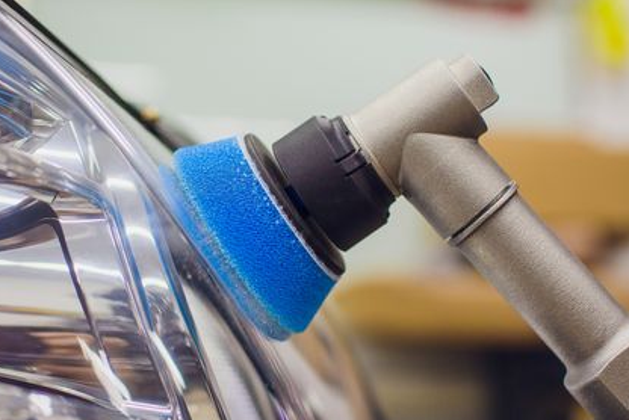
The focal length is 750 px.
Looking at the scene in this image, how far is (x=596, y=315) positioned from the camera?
303mm

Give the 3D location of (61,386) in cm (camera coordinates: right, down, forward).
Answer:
(-10, 7, 29)

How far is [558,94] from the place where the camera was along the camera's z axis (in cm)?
159

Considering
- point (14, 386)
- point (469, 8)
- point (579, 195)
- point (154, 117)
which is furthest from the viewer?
point (469, 8)

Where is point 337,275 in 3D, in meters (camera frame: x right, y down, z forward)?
(0.01, 0.03, 0.32)

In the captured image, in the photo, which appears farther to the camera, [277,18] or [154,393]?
[277,18]

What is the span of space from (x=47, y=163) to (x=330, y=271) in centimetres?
12

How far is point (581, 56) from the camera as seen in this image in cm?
161

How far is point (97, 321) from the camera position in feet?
0.96

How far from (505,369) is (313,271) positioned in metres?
1.05

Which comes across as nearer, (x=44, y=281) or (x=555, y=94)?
(x=44, y=281)

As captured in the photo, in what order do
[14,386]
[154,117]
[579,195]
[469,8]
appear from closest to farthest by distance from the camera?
[14,386], [154,117], [579,195], [469,8]

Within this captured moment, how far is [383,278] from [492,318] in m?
0.17

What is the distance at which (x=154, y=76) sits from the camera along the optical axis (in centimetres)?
139

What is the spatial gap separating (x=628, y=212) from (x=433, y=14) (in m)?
0.55

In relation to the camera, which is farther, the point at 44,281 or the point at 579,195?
the point at 579,195

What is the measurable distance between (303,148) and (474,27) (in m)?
1.34

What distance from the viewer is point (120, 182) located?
31 centimetres

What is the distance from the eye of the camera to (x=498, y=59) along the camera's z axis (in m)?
1.56

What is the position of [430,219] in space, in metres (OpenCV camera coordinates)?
(0.05, 0.00, 0.32)

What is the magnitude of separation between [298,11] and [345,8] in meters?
0.10

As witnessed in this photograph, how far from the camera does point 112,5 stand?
137 cm

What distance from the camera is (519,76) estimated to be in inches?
61.9
